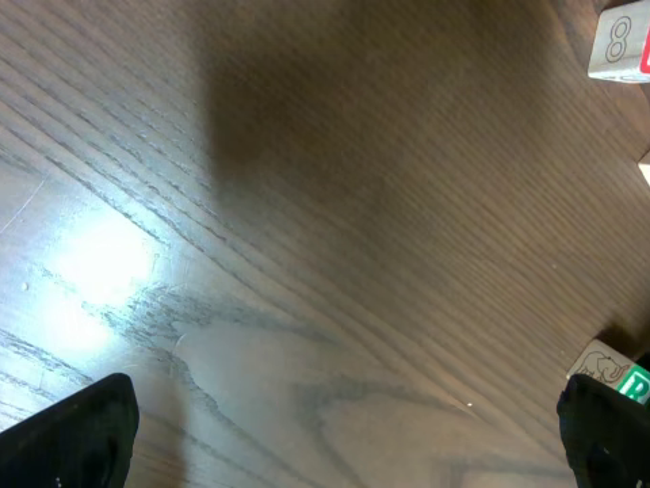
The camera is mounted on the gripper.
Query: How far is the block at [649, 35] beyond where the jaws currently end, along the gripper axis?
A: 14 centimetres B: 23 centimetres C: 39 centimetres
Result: A
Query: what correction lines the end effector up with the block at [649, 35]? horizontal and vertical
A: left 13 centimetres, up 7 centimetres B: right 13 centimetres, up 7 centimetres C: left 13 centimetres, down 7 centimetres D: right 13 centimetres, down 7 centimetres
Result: B
